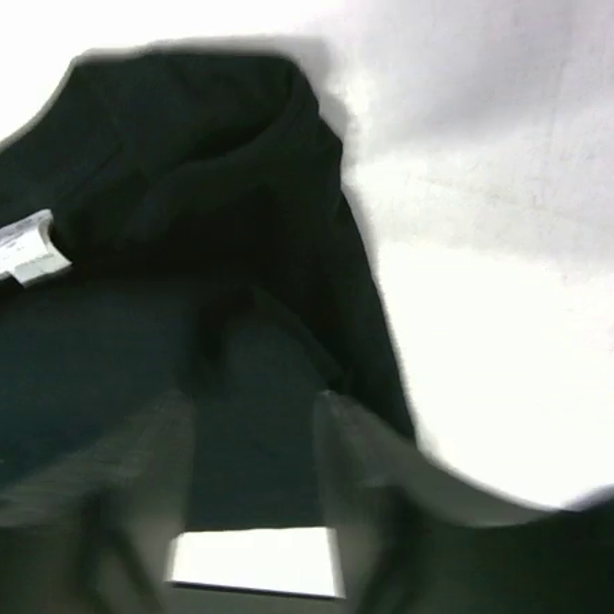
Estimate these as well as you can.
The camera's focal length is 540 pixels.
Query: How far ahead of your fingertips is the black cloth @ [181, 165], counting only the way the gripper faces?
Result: 0.08m
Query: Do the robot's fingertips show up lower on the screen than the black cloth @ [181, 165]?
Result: Yes
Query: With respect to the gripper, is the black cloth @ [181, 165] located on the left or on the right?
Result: Left
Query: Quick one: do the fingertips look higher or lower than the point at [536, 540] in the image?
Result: Higher
